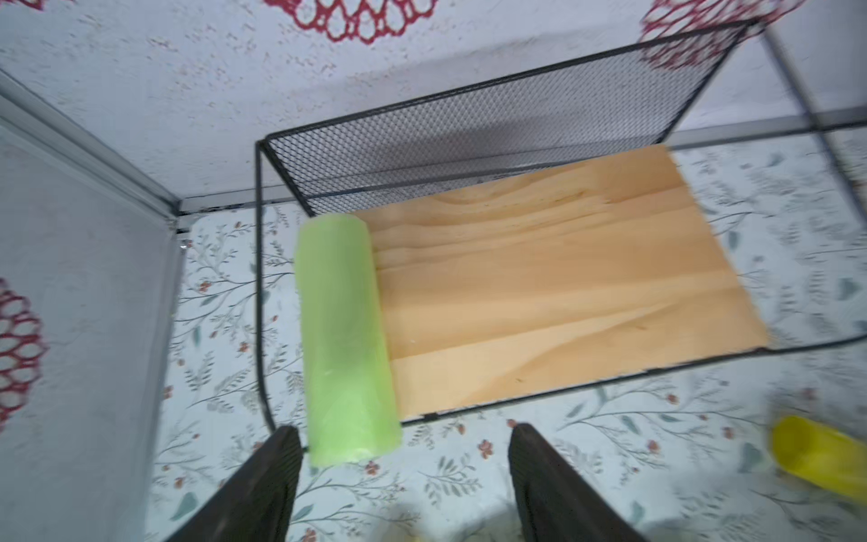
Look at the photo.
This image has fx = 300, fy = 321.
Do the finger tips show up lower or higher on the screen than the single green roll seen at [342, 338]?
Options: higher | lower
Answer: lower
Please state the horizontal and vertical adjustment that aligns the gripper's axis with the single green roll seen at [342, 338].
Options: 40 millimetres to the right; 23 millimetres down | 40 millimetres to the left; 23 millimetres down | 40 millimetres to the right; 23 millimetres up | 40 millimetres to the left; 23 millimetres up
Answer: 40 millimetres to the left; 23 millimetres down
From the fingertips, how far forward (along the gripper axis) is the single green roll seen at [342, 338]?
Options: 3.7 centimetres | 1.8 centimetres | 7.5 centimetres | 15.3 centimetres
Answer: 7.5 centimetres
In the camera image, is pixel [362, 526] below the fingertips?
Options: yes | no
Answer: yes
